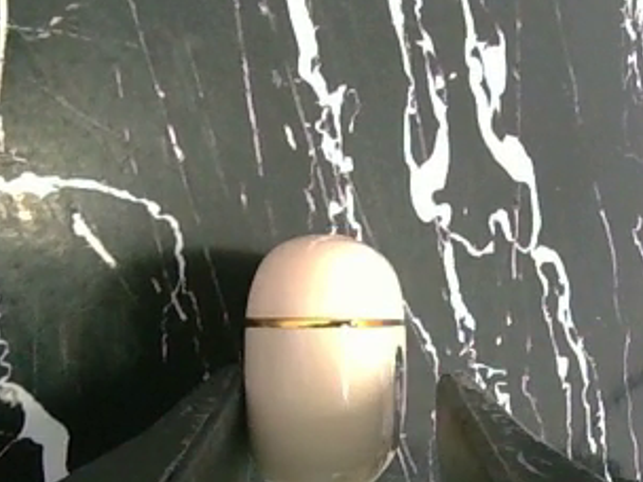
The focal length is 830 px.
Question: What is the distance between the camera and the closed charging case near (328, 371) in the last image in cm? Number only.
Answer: 12.4

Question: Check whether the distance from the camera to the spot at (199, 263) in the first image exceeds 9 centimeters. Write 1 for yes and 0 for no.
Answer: 1

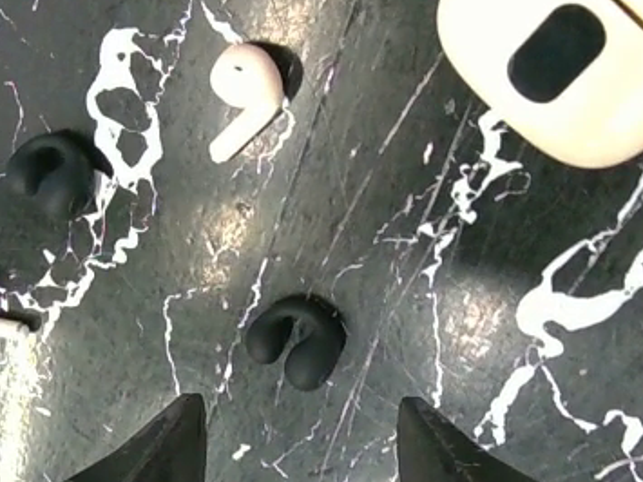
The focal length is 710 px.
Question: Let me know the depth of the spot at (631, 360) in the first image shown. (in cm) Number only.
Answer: 31.0

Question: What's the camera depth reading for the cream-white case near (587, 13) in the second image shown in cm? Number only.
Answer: 13.6

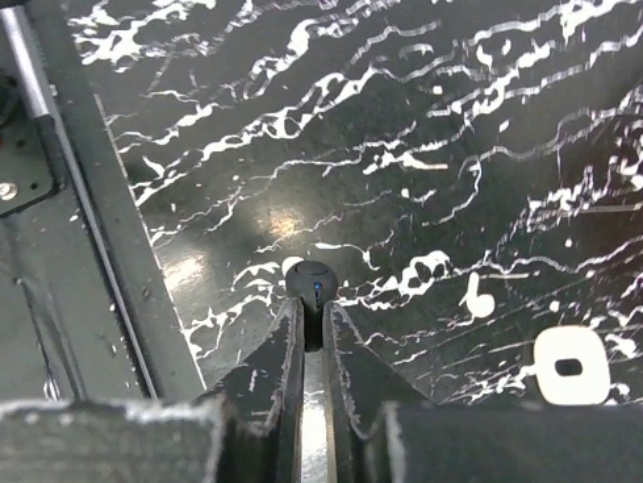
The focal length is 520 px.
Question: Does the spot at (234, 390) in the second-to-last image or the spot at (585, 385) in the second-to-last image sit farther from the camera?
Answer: spot at (234, 390) in the second-to-last image

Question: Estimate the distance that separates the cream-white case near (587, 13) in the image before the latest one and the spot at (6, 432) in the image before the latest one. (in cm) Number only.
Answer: 23.7

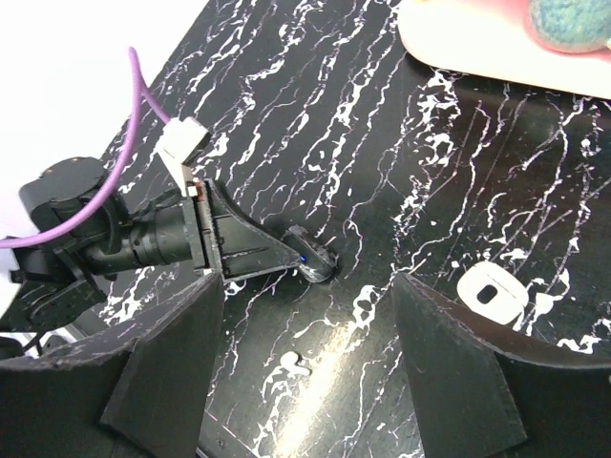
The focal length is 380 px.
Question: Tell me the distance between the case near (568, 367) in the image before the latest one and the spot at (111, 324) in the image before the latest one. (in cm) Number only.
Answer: 32.8

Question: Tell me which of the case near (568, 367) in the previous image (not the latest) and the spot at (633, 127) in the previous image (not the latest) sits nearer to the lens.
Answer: case near (568, 367) in the previous image (not the latest)

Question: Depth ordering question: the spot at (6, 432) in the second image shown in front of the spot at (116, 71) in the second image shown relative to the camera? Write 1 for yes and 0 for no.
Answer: 0

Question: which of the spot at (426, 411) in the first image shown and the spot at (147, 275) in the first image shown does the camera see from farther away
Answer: spot at (426, 411) in the first image shown

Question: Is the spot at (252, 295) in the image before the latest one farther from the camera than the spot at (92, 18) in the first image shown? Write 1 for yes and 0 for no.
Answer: 1

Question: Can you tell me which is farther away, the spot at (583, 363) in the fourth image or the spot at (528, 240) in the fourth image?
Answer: spot at (528, 240) in the fourth image

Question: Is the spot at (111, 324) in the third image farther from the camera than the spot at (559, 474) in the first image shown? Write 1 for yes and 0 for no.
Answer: 1

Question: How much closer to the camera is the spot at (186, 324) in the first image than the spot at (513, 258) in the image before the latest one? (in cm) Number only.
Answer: 23.4

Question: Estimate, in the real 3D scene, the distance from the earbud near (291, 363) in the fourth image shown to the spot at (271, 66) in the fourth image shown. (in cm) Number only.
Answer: 43.1

